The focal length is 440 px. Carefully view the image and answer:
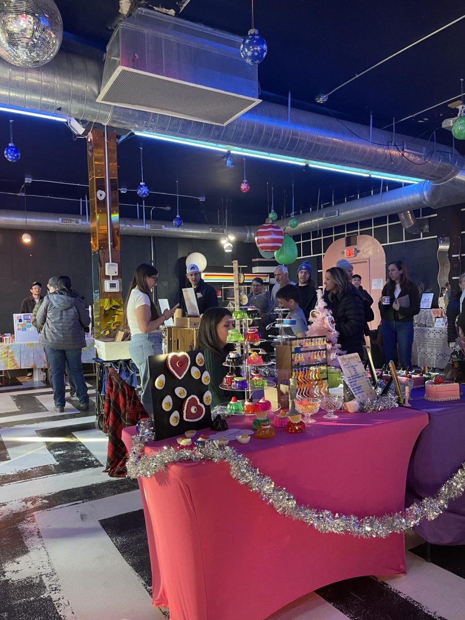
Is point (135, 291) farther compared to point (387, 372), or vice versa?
point (135, 291)

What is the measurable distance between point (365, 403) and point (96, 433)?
10.3 feet

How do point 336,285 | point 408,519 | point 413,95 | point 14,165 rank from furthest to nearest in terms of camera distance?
point 14,165 > point 413,95 > point 336,285 > point 408,519

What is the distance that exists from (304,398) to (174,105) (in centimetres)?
298

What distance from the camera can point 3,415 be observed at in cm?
523

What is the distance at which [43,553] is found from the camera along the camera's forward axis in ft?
7.34

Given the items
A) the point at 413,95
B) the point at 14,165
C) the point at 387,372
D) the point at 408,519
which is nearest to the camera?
the point at 408,519

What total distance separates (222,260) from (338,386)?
11.1m

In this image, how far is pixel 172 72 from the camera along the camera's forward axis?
3480mm

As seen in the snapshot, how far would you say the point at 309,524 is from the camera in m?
1.63

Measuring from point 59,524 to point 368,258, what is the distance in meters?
9.31

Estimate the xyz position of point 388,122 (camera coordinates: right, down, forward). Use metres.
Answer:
(2.18, -2.62, 6.15)

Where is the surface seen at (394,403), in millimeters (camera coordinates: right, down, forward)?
(757, 437, 2051)

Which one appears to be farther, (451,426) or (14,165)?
(14,165)

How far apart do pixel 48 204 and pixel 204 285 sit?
6099mm

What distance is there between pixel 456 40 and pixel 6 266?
976 cm

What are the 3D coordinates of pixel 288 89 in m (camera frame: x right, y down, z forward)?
(0.65, -2.56, 5.12)

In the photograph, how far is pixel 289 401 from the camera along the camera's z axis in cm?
203

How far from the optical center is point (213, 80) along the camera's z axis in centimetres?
364

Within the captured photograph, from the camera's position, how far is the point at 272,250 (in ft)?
24.8

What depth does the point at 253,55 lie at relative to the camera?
306cm

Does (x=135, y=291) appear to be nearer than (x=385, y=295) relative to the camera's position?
Yes

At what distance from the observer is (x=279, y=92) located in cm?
521
